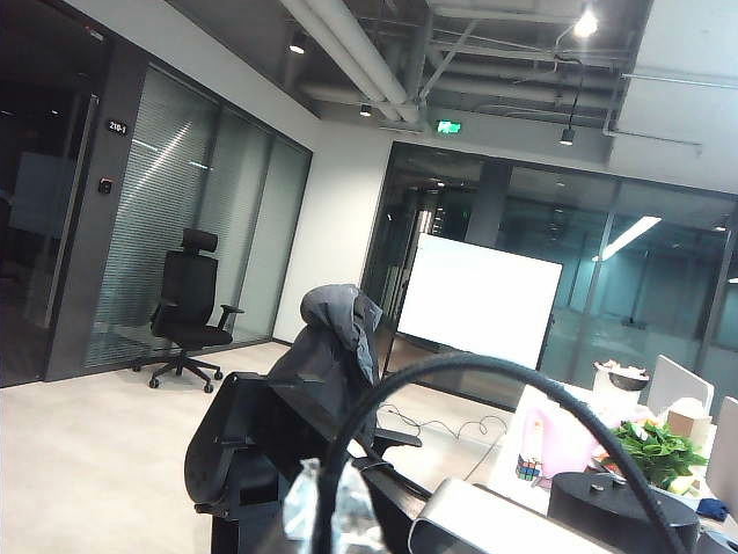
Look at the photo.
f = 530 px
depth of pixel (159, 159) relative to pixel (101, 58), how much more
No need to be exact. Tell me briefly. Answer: The front-to-back separation from pixel (101, 58) back to pixel (159, 159) is 0.5 m.
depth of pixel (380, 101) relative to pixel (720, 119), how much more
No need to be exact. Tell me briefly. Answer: The front-to-back separation from pixel (720, 119) back to pixel (380, 101) is 0.9 m.
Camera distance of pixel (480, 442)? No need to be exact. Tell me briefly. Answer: Pixel (480, 442) sits 3.4 m from the camera.
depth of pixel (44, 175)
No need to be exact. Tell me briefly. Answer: Pixel (44, 175) lies at roughly 3.0 m from the camera.
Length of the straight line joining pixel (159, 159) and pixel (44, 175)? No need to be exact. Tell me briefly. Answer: The estimated distance from pixel (44, 175) to pixel (159, 159) is 0.6 m.
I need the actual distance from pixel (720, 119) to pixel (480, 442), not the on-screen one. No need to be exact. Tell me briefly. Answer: Measured point to point, pixel (720, 119) and pixel (480, 442) are 2.5 m apart.
